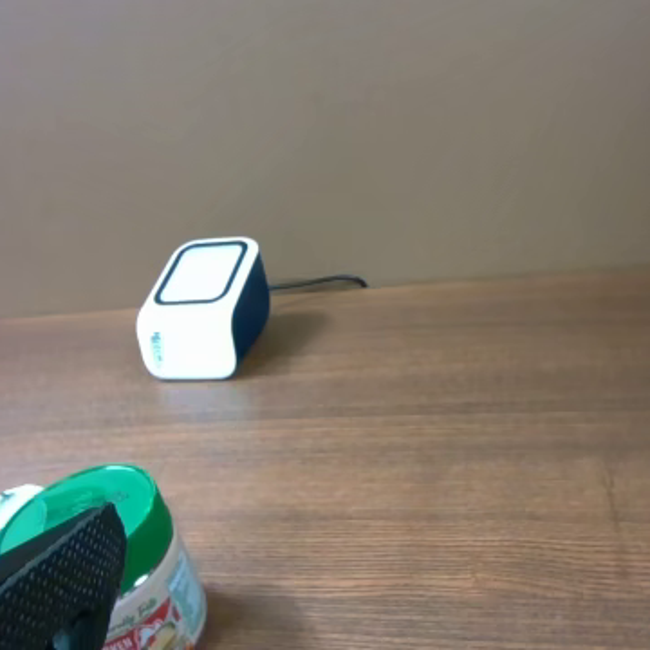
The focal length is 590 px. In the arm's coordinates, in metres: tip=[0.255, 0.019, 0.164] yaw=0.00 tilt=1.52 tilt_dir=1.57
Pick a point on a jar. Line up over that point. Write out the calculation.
Jar: at (159, 611)
Spot straight below the gripper: below the picture
Error right in the picture ~ -0.118 m
Error up in the picture ~ 0.089 m
Picture right, in the arm's axes = (cos(yaw), sin(yaw)) = (cos(0.00), sin(0.00)) = (1.000, 0.000)
Picture up, in the arm's axes = (-sin(yaw), cos(yaw)) = (0.000, 1.000)
Move = error right * picture right + error up * picture up = -0.118 * (1.000, 0.000) + 0.089 * (0.000, 1.000) = (-0.118, 0.089) m
Goal = tip + move = (0.255, 0.019) + (-0.118, 0.089) = (0.137, 0.108) m
Distance to move = sqrt((-0.118)**2 + 0.089**2) = 0.148 m
Lined up before the move (within 0.02 m)? 0.148 >= 0.02, so no
